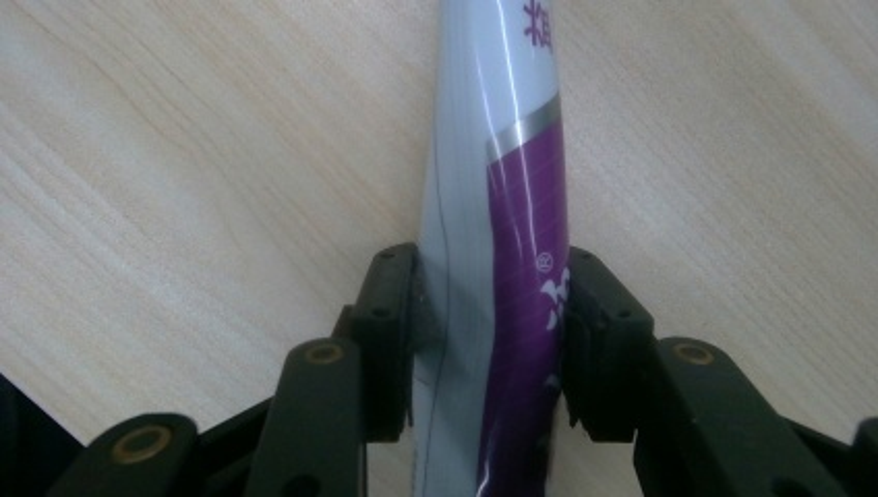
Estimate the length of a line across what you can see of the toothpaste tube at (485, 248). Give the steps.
Physical size ~ 2.7 cm
Edge pixels: (420, 245), (565, 252)
Apparent size = sqrt((565 - 420)**2 + (252 - 245)**2) = 145 px
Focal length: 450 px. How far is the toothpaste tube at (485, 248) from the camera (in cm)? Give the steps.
Depth = focal length * physical size / apparent size = 450 * 2.7 / 145 = 8.4 cm
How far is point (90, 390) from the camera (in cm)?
11.9
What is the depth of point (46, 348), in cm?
11.8
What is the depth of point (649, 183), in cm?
11.5
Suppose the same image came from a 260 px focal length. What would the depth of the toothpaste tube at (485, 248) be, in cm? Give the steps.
Depth = focal length * physical size / apparent size = 260 * 2.7 / 145 = 4.8 cm
